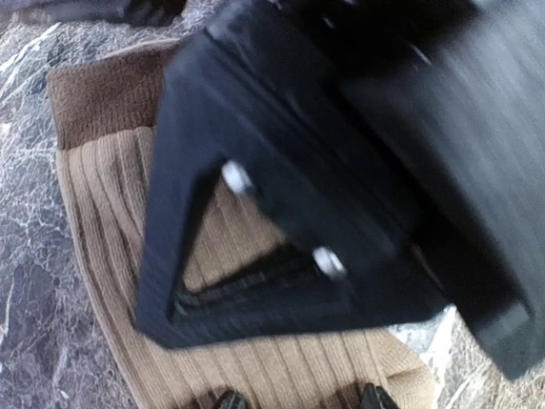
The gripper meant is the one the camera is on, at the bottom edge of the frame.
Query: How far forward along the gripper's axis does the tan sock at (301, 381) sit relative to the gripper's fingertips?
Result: Still 8 millimeters.
